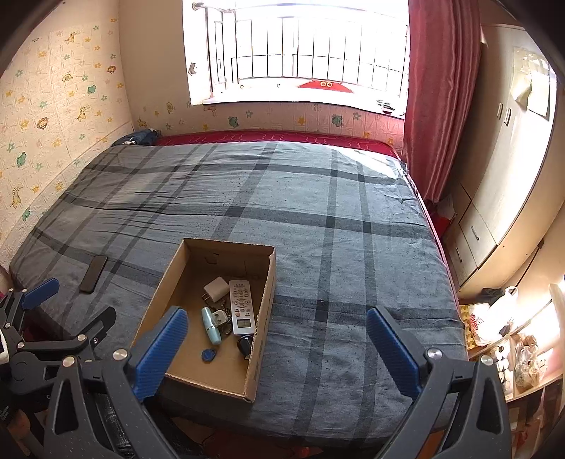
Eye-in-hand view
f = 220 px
Operator: Depth-wise, the surface at column 287, row 112 or the box at column 263, row 317: which comes first? Reply in plain English.
Robot: The box at column 263, row 317, by the look of it.
Operator: Estimate how far from the lens the surface at column 146, row 119 is. Round it. Reply in plain English.
Robot: Maybe 134 centimetres.
Operator: Would the surface at column 227, row 268 be farther from the viewpoint than the surface at column 208, row 233?
Robot: no
Operator: Which object has the greater depth, the surface at column 208, row 377 or the surface at column 413, row 310? Reply in plain English.
Robot: My answer is the surface at column 413, row 310.
Operator: The surface at column 361, row 382 is less than 17 centimetres from camera, true?
Robot: no
Operator: How far apart, point to point, are the box at column 263, row 317 and the surface at column 146, row 119? Round it. Reply in plain English.
Robot: My estimate is 187 centimetres.
